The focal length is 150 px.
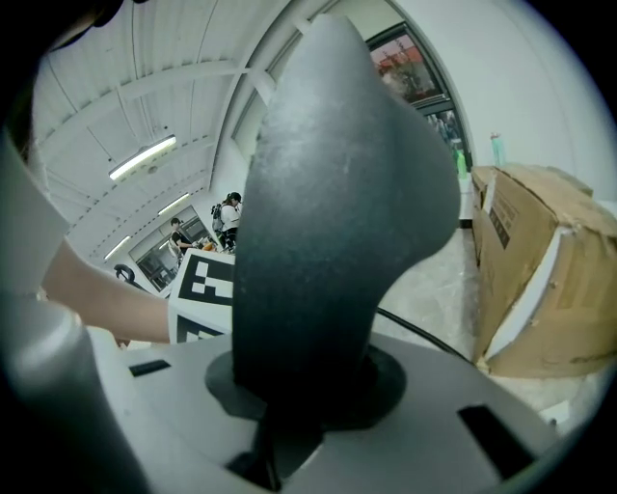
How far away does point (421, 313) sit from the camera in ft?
2.16

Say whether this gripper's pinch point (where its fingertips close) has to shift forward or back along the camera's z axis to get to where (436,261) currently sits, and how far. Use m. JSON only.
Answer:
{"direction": "forward", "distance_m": 0.756}

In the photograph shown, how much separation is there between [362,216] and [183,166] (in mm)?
4666

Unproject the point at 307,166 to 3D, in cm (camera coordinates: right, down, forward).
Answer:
(-0.1, -3.4, 5.6)

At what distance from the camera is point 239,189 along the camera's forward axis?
3.32m

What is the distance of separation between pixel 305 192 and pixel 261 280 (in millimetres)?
40

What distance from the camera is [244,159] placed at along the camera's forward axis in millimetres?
2703

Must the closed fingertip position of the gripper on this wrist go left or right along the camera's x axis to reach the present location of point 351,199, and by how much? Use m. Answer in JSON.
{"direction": "right", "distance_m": 0.024}

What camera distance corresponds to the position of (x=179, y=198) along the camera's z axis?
11.789ft

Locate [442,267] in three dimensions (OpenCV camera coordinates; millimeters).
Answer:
(917, 133, 792)

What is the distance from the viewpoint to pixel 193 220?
5.12m

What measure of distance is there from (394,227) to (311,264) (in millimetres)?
38

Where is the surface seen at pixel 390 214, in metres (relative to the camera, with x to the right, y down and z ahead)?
(0.034, -0.014, 0.056)

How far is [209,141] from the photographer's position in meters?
2.39

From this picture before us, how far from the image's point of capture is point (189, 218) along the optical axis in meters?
4.99

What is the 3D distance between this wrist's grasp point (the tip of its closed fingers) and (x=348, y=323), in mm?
59

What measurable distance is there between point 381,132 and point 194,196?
6.96 m

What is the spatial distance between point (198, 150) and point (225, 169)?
94.3cm

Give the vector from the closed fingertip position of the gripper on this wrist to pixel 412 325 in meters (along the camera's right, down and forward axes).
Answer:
(0.549, 0.356, 0.518)

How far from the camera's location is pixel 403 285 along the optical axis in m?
0.87

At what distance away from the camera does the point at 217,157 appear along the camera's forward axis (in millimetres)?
3154
